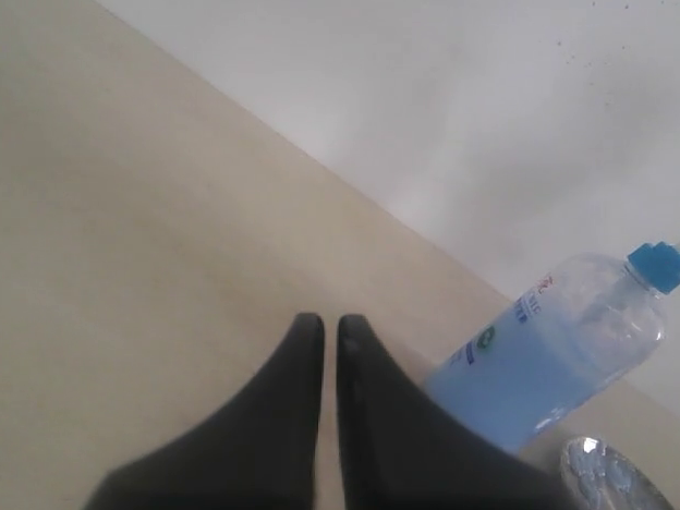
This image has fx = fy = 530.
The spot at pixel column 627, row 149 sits 61 centimetres from the camera.
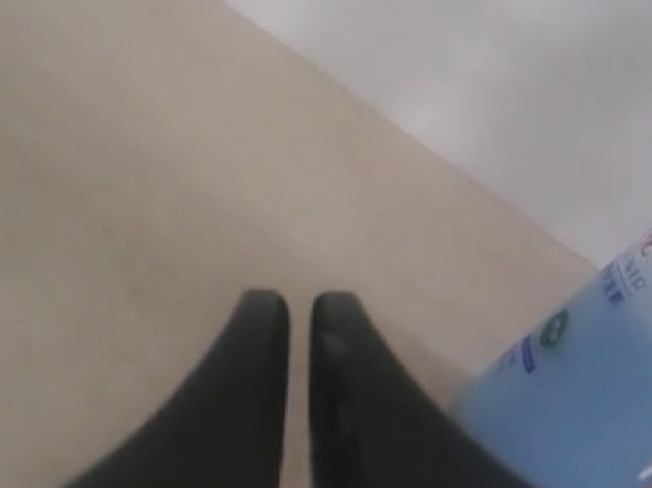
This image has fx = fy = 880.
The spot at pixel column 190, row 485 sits 7 centimetres from the camera.
